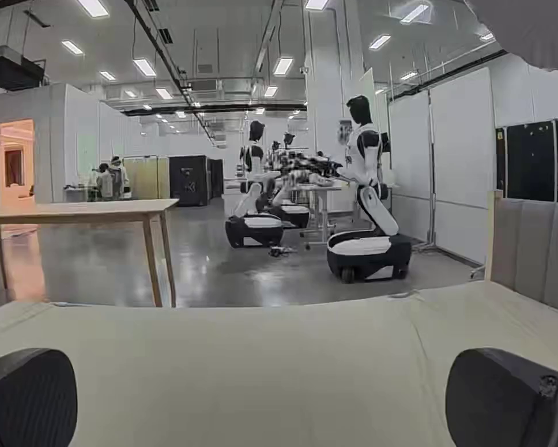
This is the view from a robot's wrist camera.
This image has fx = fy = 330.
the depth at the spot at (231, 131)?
About 832.2 cm
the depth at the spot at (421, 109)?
About 340.3 cm
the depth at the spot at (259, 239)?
About 394.4 cm
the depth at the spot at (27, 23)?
About 533.9 cm
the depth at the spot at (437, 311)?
About 102.1 cm
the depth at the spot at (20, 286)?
About 247.9 cm
